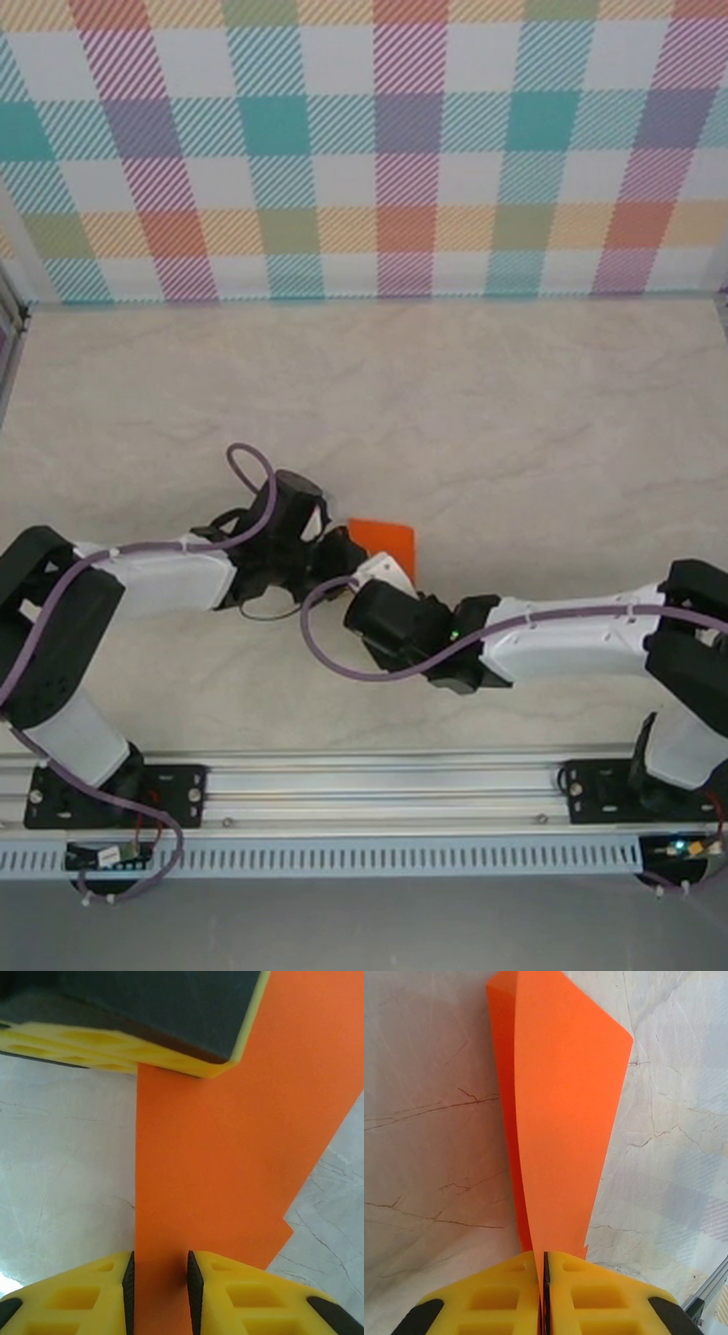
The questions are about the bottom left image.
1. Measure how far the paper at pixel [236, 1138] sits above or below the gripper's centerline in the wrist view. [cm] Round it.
3 cm up
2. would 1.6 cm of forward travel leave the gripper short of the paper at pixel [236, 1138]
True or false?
true
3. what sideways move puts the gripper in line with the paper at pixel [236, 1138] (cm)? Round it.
3 cm to the right
